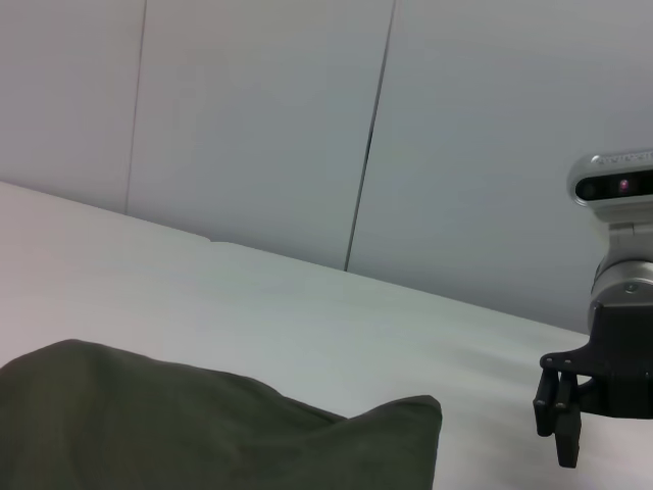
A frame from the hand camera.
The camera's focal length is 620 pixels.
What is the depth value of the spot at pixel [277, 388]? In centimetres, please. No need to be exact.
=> Roughly 49 cm
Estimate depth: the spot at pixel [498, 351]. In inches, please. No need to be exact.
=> Roughly 26 in
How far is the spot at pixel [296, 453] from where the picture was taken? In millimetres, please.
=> Roughly 346 mm
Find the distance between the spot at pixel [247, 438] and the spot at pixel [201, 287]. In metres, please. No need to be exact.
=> Roughly 0.37 m
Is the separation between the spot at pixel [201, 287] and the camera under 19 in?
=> No
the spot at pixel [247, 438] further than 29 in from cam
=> No
